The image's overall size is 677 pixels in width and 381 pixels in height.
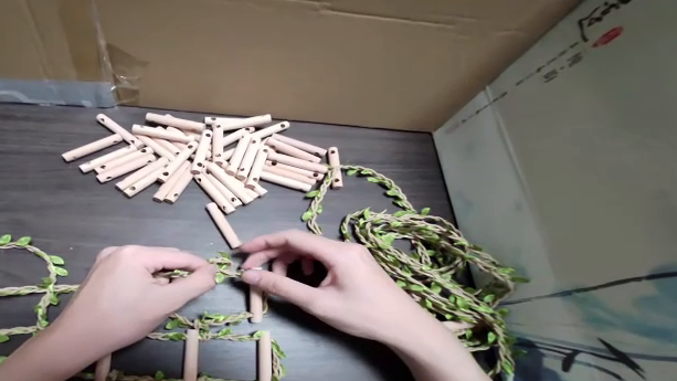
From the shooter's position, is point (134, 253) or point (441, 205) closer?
point (134, 253)

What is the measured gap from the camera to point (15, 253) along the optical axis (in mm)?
219

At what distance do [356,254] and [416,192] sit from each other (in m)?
0.185

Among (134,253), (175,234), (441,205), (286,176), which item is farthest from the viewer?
(441,205)

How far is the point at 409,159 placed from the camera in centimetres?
44.7

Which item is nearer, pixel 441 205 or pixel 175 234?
pixel 175 234

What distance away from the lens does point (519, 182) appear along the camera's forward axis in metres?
0.374

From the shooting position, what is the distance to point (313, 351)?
0.915ft

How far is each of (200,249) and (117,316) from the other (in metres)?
0.126

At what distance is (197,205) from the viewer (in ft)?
1.018

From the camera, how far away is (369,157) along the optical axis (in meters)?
0.425

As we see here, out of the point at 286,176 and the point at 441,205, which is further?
the point at 441,205

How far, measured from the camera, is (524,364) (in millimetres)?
320

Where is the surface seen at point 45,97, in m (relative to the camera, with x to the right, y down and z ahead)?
(-0.278, -0.128, 0.304)

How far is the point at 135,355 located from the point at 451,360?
0.223 m

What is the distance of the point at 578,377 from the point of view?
0.291 m

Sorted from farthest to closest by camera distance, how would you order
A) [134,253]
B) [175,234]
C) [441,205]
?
[441,205]
[175,234]
[134,253]

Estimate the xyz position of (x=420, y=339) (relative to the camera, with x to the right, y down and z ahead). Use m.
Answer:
(0.054, 0.129, 0.240)

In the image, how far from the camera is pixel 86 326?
0.521 feet

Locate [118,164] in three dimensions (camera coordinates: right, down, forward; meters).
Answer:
(-0.197, -0.037, 0.296)

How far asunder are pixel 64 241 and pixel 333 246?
22.2 cm

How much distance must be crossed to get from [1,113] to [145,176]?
171 millimetres

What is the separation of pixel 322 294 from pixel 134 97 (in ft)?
1.005
